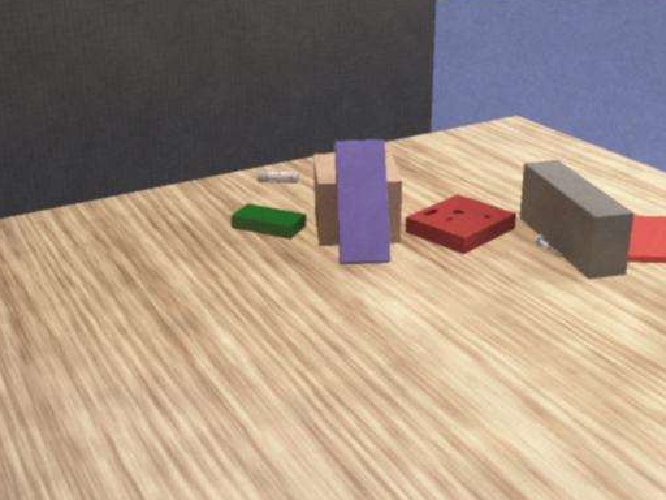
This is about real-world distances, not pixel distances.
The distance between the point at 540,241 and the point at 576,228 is 5.7 cm.
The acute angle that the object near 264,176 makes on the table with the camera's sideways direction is 7 deg.
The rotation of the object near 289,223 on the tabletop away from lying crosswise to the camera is 24 deg.
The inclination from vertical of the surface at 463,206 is 87 deg.
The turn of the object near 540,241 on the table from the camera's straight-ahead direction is 21 deg.
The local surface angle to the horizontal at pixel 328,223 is 90 deg.
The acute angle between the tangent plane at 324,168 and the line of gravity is 90 deg.
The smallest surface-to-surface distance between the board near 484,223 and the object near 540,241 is 3.8 cm.
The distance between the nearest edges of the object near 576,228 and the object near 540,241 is 0.4 cm.
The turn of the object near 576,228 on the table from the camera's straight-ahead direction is 14 deg.
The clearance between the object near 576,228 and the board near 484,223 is 1.6 cm.
